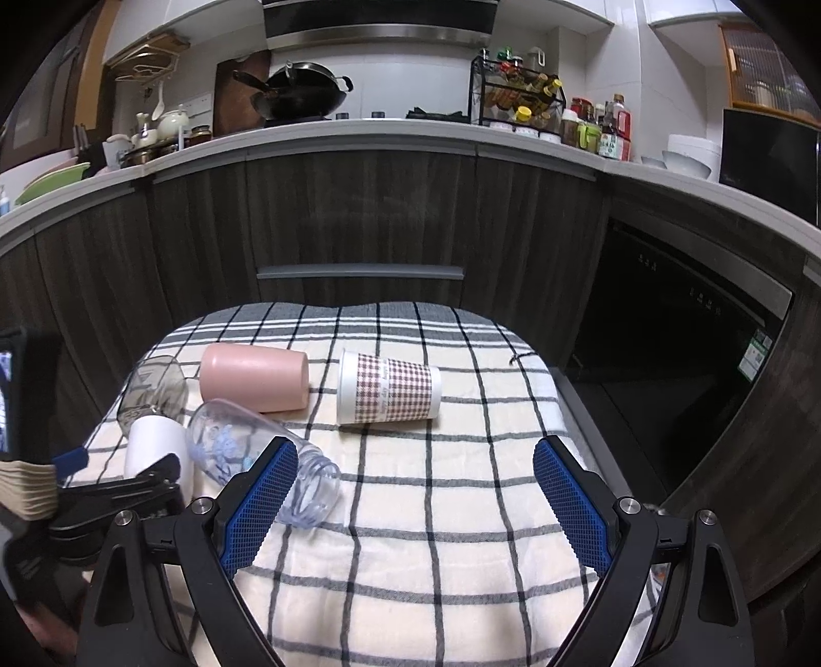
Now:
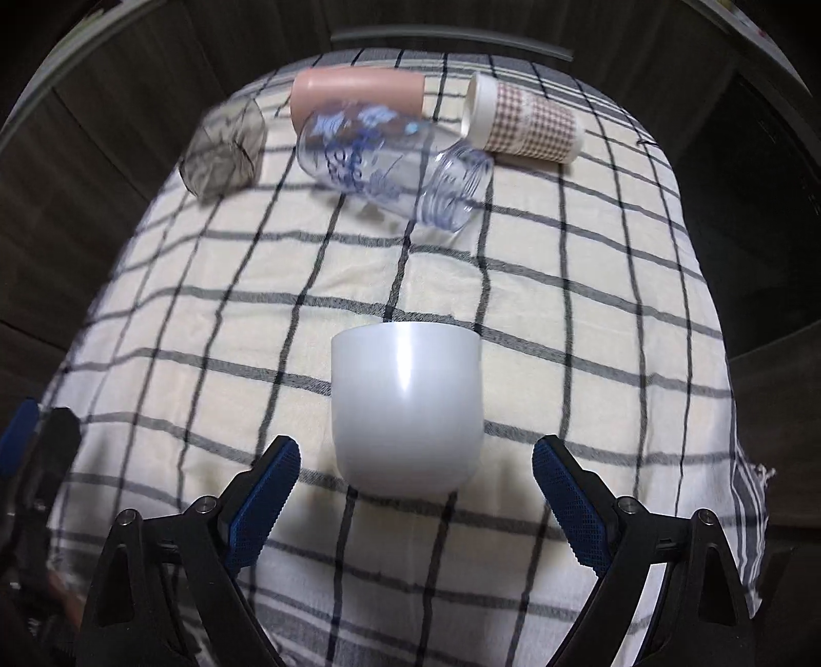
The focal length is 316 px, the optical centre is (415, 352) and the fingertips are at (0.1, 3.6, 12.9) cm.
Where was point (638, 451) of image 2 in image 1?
[526, 653]
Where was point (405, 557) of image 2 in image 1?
out of view
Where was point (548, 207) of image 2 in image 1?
[415, 466]
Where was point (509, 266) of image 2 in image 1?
[377, 531]
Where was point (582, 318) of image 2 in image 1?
[449, 562]
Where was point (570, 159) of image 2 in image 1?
[434, 414]
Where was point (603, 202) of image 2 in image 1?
[471, 444]
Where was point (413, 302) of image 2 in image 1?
[297, 569]
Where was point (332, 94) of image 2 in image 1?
[231, 374]
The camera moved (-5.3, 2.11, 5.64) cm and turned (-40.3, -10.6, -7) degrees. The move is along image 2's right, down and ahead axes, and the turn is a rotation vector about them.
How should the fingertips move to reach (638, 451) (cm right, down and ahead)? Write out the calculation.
In image 1: (526, 653)
Lens distortion: too large to triangulate
Estimated depth ~ 16.1 cm
Right of the camera ~ 14.5 cm
Down from the camera ~ 6.4 cm
Offset = (right, down, depth) - fingertips = (14.5, 6.4, 16.1) - (0.1, 3.6, 12.9) = (14.4, 2.8, 3.2) cm
Between the fingers? no
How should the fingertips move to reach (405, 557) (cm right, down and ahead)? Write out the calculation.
In image 1: out of view, so can't triangulate
Estimated depth ~ 15.2 cm
Right of the camera ~ -0.6 cm
Down from the camera ~ 11.6 cm
Offset = (right, down, depth) - fingertips = (-0.6, 11.6, 15.2) - (0.1, 3.6, 12.9) = (-0.7, 8.0, 2.3) cm
Between the fingers? no
